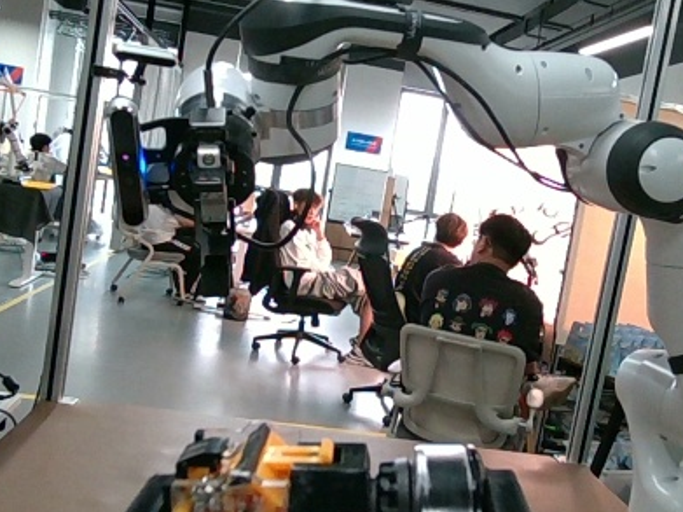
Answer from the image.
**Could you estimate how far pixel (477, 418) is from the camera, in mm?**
2386 mm

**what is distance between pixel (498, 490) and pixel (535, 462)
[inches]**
59.8 in

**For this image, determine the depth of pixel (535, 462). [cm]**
154.3 cm

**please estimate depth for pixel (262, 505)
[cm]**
14.1 cm

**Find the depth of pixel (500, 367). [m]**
2.330 m

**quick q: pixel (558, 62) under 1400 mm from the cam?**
Yes

